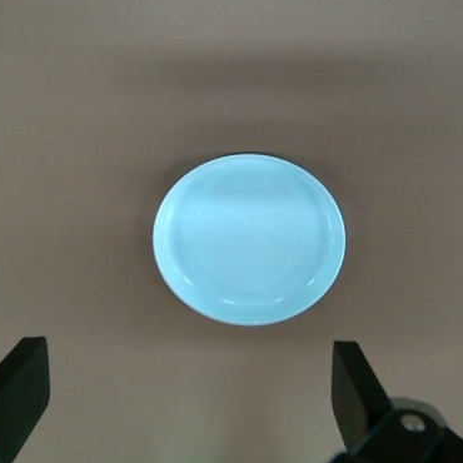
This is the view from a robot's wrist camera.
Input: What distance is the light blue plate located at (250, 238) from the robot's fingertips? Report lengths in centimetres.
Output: 32.2
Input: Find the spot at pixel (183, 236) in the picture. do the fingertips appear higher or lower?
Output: lower
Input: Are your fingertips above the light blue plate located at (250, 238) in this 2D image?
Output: no
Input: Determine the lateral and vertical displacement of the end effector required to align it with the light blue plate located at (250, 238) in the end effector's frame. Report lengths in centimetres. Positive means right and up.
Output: [3.7, -3.8]
